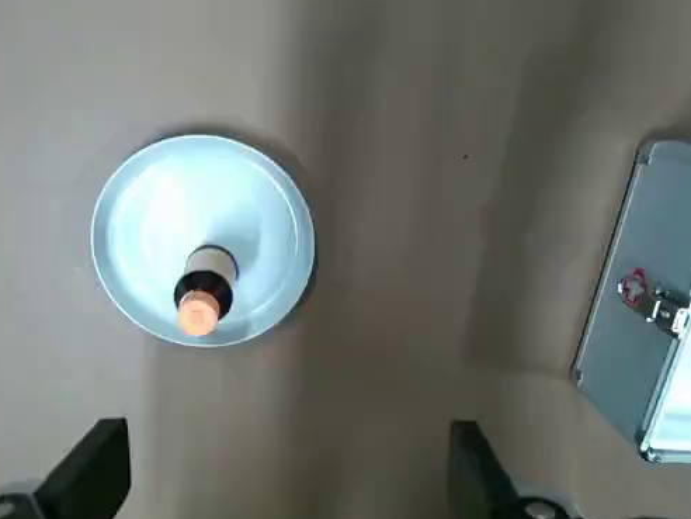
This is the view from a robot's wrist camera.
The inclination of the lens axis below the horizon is 70 degrees.
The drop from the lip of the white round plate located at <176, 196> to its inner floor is 1.3 centimeters.
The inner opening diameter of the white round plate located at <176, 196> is 17.1 centimeters.
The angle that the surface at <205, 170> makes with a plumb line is 85 degrees.
